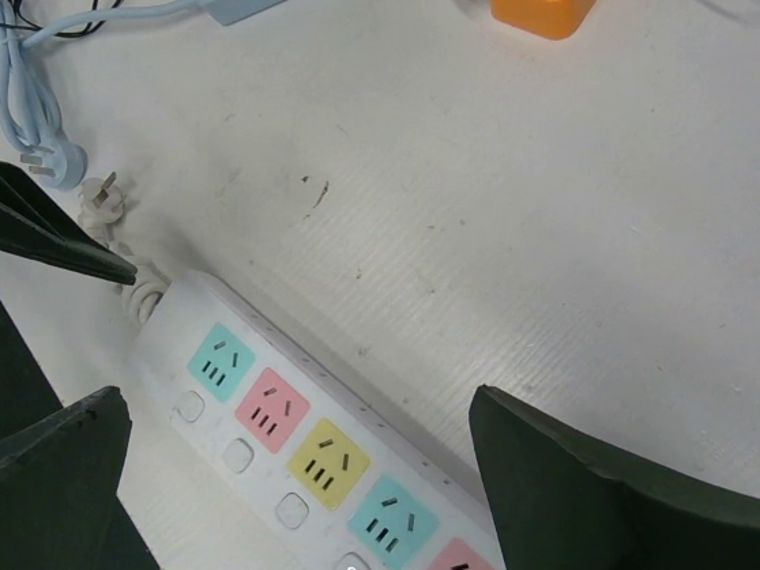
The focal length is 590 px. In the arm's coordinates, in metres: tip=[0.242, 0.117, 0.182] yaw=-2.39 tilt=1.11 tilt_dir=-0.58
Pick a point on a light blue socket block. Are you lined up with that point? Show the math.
Light blue socket block: pixel (379, 524)
Where the gripper would land, going straight down: (445, 415)
Offset right in the image ≈ -0.028 m
Offset up in the image ≈ -0.050 m
Image right, in the arm's axes = (cos(yaw), sin(yaw)) = (cos(-2.39), sin(-2.39)) = (-0.731, -0.683)
Image up, in the arm's axes = (-sin(yaw), cos(yaw)) = (0.683, -0.731)
Move = offset right × image right + offset up × image up = -0.028 × (-0.731, -0.683) + (-0.050) × (0.683, -0.731) = (-0.014, 0.056) m
Goal = tip + move = (0.242, 0.117) + (-0.014, 0.056) = (0.228, 0.173) m
Distance to move = √((-0.014)² + 0.056²) = 0.058 m
Lined up (within 0.02 m)? 0.058 ≥ 0.02, so no
